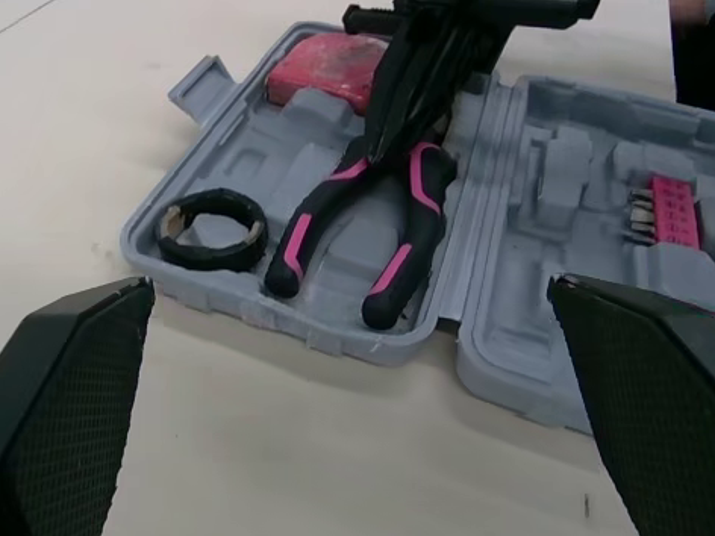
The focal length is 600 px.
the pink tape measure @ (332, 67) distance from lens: 303 millimetres
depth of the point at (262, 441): 188 millimetres
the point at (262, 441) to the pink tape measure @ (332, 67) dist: 196 millimetres
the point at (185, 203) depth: 237 millimetres
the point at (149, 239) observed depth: 225 millimetres
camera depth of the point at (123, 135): 287 millimetres
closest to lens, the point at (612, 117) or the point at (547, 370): the point at (547, 370)
